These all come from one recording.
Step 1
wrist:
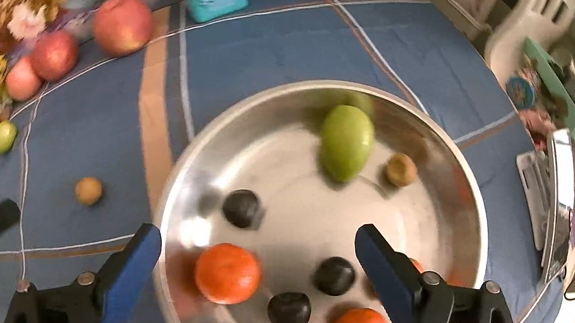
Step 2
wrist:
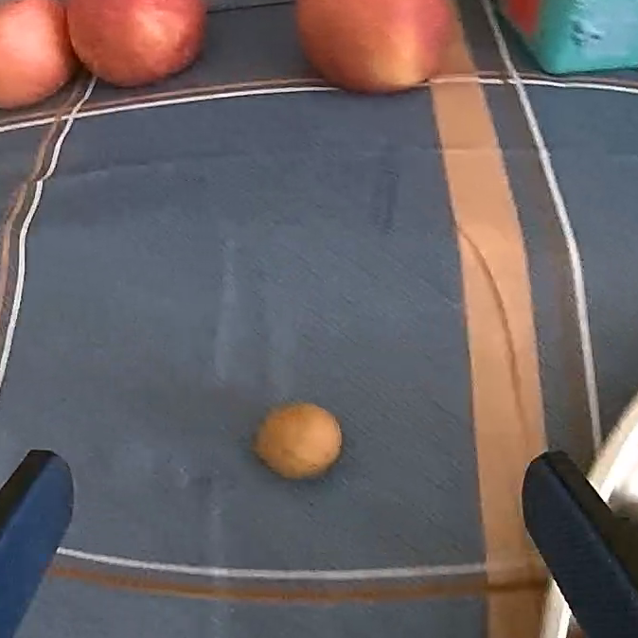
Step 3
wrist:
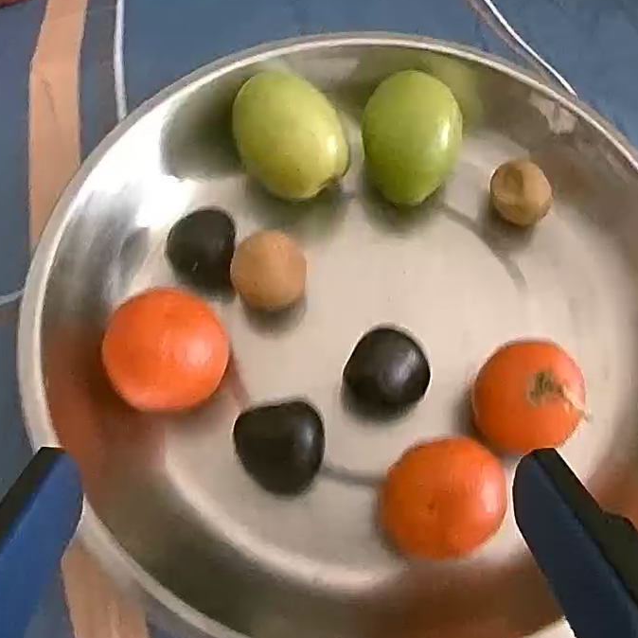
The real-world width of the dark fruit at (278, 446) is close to 0.026 m.
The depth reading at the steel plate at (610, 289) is 0.195 m.
